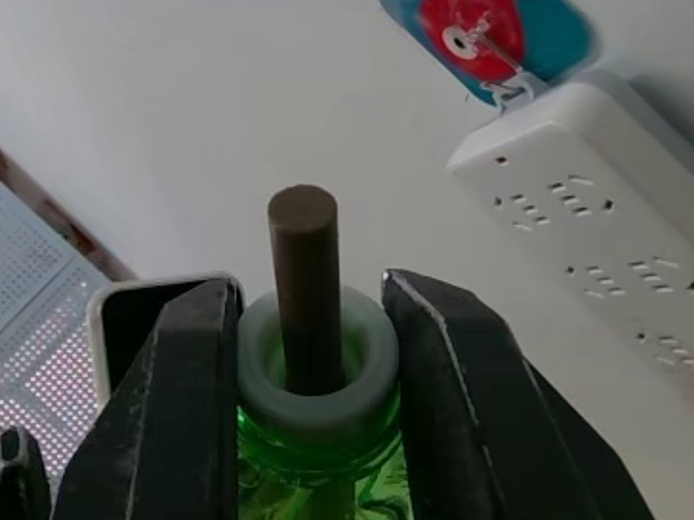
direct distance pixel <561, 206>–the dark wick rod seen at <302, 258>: 21 centimeters
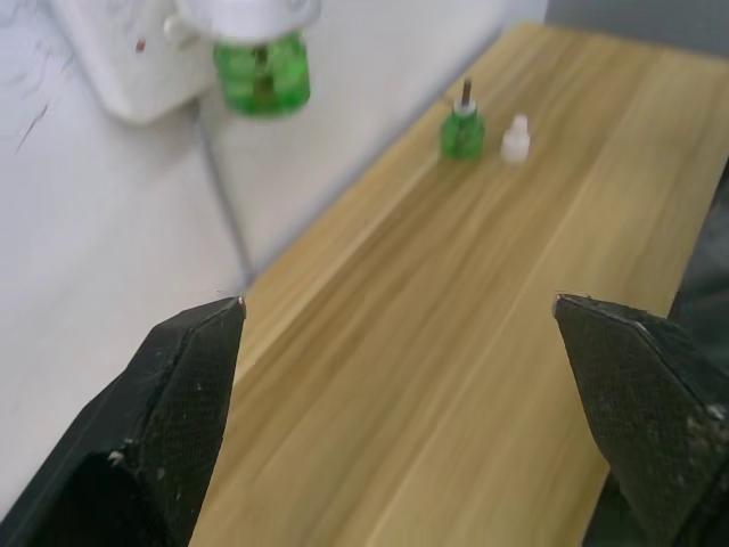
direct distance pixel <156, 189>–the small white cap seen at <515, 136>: 32 centimeters
